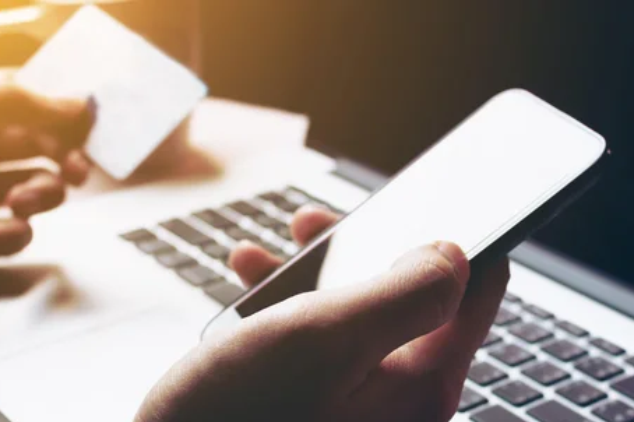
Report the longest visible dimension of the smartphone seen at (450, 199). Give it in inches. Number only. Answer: 6
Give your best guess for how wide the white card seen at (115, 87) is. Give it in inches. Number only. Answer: 3
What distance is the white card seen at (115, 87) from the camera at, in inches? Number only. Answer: 26
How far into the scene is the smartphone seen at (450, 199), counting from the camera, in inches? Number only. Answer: 18
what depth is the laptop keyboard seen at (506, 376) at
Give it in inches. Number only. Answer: 19
